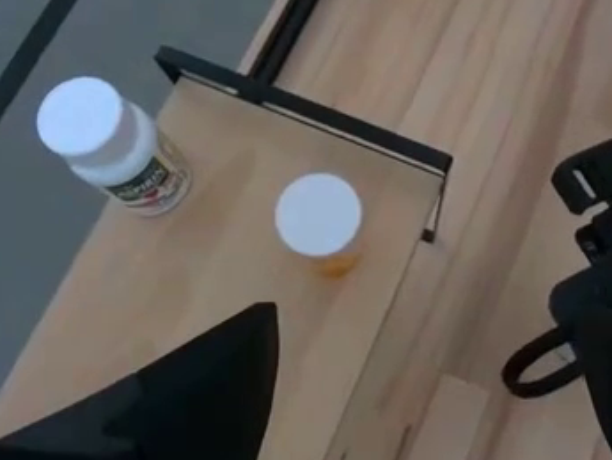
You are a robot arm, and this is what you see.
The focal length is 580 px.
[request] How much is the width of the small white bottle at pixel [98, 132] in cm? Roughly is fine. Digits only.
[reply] 5
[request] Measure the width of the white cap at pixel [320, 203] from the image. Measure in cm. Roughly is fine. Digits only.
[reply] 4
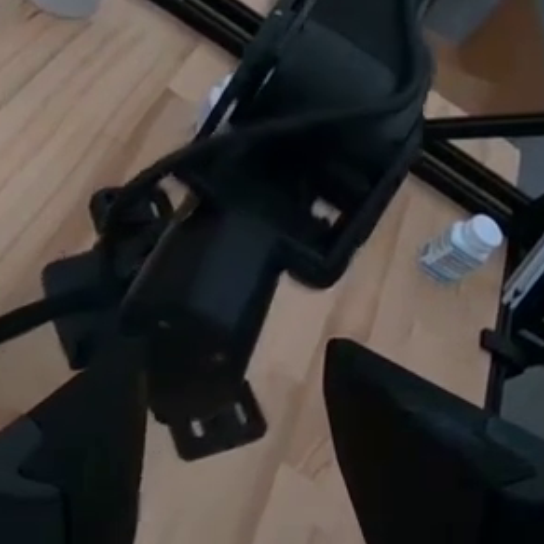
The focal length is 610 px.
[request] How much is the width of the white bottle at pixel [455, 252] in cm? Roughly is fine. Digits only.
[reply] 5
